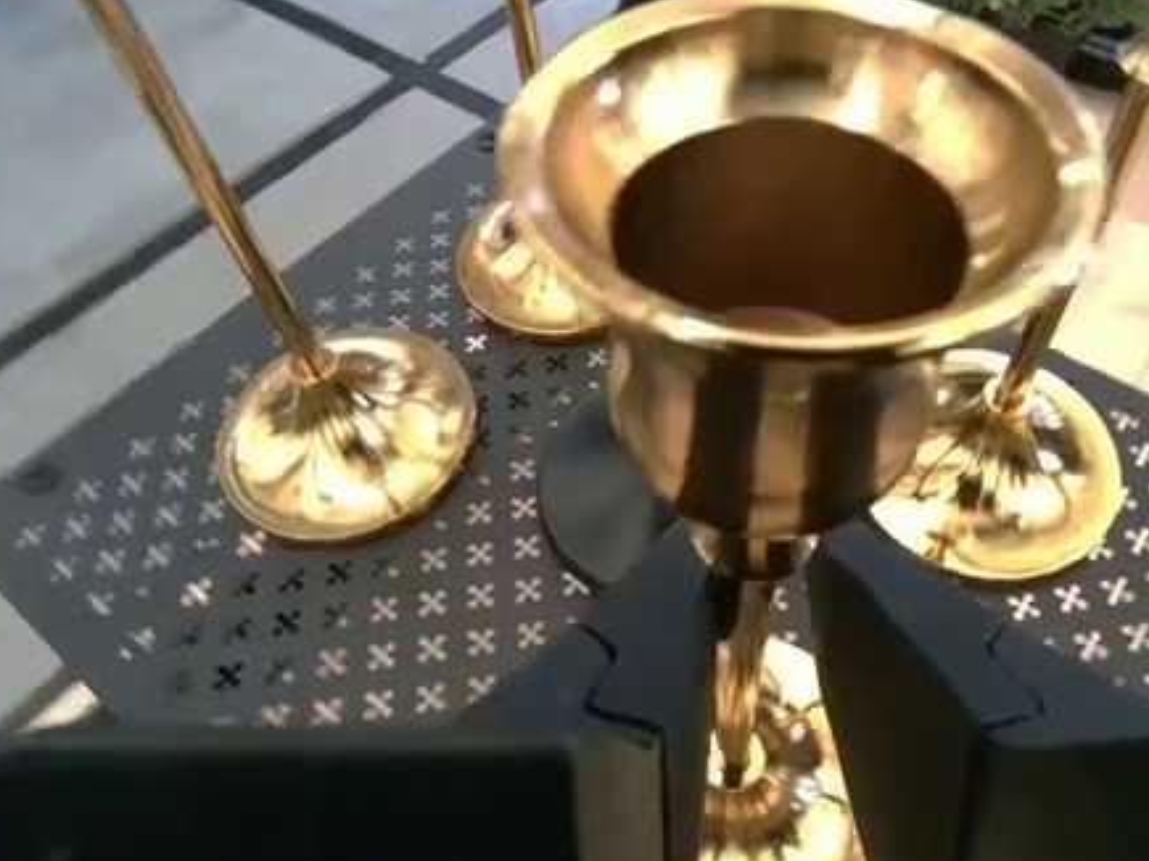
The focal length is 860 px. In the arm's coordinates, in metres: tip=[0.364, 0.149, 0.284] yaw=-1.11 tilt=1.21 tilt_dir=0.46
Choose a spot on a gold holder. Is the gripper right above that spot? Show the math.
Gold holder: pixel (793, 217)
Where the gripper would land: (745, 833)
Gap right in the picture: about 0.001 m
Gap up in the picture: about 0.009 m
Picture right, in the arm's axes = (cos(yaw), sin(yaw)) = (cos(-1.11), sin(-1.11)) = (0.445, -0.896)
Picture up, in the arm's axes = (-sin(yaw), cos(yaw)) = (0.896, 0.445)
Move = gap right * picture right + gap up * picture up = 0.001 * (0.445, -0.896) + 0.009 * (0.896, 0.445) = (0.009, 0.003) m
Goal = tip + move = (0.364, 0.149) + (0.009, 0.003) = (0.373, 0.152) m
Distance to move = sqrt(0.009^2 + 0.003^2) = 0.009 m
Lined up (within 0.02 m)? 0.009 < 0.02, so yes
